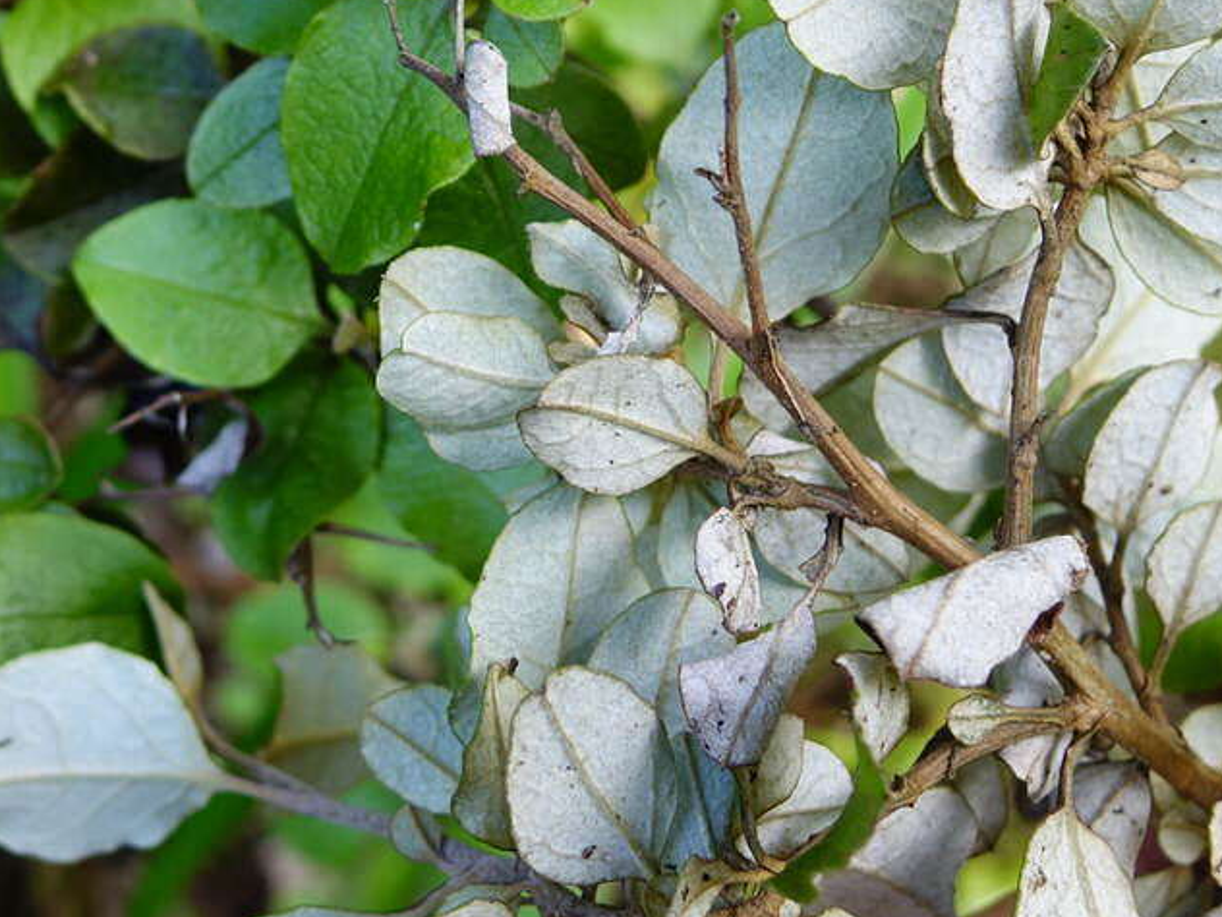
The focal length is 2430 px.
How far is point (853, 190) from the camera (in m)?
0.134
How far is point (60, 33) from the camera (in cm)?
15.2
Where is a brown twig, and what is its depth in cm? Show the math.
Pixel: (861, 467)
Edge pixels: (397, 39), (1215, 801)
Size in the image = √((1215 - 397)² + (801 - 39)²) = 1118 px
Real size ≈ 5.9 cm
Distance from the camera = focal length · real size / size in the image = 2430 · 5.9 / 1118 = 12.8 cm
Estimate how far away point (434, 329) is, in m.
0.129
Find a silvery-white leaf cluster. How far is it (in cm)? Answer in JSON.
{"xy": [760, 600], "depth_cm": 12.8}
